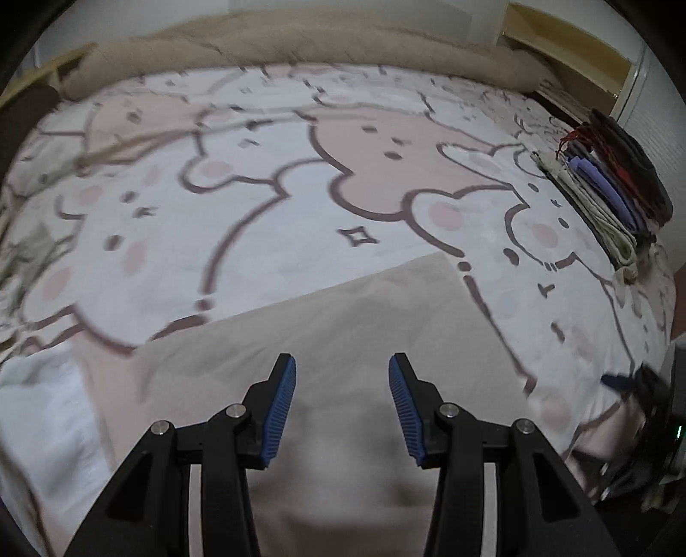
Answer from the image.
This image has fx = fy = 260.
Which lies at the greater depth: the beige cloth at x=343, y=326 or the bedspread at x=266, y=180?
Options: the bedspread | the beige cloth
Answer: the bedspread
Estimate how far from the lens the spot at x=382, y=265 is.
Options: 657 mm | 221 mm | 381 mm
Answer: 221 mm
The spot at x=250, y=438 or the spot at x=335, y=318, which one's closer?
Options: the spot at x=335, y=318 | the spot at x=250, y=438
Answer: the spot at x=250, y=438
From the camera's point of view, which is nearer: the spot at x=494, y=447 or the spot at x=523, y=348?
Options: the spot at x=523, y=348 | the spot at x=494, y=447
Answer: the spot at x=494, y=447
how far away is the spot at x=156, y=140 from the camera in this shot
Options: 307 mm | 599 mm
Answer: 307 mm
What's the camera's distance to the spot at x=279, y=492?
Options: 943 mm | 239 mm | 120 mm | 475 mm
Answer: 120 mm
